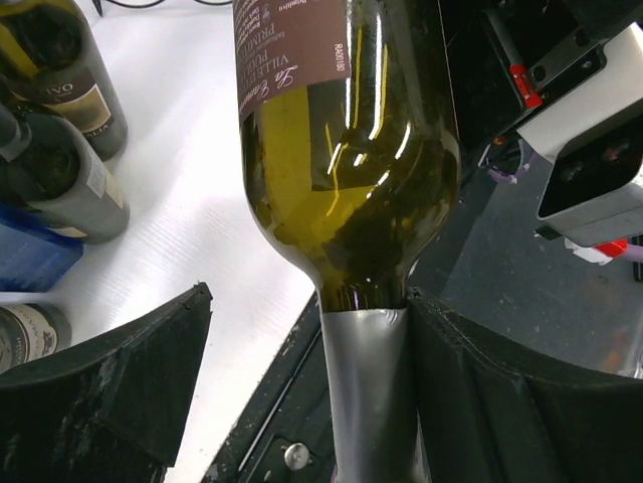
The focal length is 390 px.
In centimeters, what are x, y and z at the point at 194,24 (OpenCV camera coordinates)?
(-16.5, -28.1, 49.4)

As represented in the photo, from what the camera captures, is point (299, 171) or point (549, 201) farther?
point (549, 201)

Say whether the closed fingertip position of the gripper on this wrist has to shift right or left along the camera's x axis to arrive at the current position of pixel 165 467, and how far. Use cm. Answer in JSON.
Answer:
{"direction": "left", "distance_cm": 3.7}

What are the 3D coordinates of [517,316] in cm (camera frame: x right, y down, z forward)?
(29.2, 10.6, 58.9)

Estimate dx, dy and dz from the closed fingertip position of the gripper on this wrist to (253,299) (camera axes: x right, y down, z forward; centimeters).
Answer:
(-7.9, 4.5, 32.7)

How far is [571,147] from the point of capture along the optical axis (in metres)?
0.164

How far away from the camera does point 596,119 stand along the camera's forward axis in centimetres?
15.0

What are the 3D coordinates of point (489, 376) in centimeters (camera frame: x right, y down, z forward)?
(3.2, 2.5, 7.5)

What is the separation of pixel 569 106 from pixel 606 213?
5.0 centimetres

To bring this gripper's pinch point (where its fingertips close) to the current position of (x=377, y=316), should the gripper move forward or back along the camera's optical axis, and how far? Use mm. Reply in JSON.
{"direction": "back", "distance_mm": 30}

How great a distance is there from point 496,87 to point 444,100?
6.5 centimetres

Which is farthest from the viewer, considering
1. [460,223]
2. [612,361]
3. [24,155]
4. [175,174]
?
[612,361]

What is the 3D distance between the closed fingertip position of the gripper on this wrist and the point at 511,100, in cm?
11.8

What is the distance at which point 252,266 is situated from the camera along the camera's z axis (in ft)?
1.578

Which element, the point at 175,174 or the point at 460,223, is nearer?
the point at 175,174

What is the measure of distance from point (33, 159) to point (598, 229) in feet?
0.982

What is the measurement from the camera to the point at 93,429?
7.1cm

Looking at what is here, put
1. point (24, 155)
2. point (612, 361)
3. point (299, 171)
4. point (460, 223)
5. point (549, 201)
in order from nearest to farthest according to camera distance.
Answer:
point (299, 171) → point (549, 201) → point (24, 155) → point (460, 223) → point (612, 361)

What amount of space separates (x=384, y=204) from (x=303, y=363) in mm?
410

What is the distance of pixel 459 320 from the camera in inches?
4.23

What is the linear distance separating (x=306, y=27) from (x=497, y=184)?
571mm

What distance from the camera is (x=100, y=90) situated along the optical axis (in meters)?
0.330

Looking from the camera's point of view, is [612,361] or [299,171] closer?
[299,171]

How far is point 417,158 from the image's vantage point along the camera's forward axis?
111 millimetres

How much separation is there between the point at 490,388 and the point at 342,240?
55 millimetres

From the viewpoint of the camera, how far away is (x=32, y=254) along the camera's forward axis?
312 mm

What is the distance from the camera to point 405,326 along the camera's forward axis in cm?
12.4
